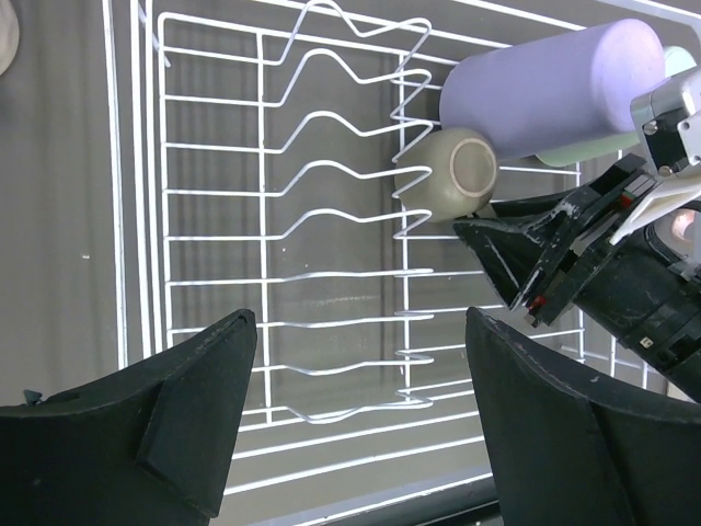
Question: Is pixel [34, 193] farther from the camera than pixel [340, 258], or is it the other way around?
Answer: pixel [340, 258]

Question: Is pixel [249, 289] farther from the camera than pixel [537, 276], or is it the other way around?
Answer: pixel [249, 289]

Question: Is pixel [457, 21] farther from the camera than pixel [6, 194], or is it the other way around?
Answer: pixel [457, 21]

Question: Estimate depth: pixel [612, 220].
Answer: around 21.7 centimetres

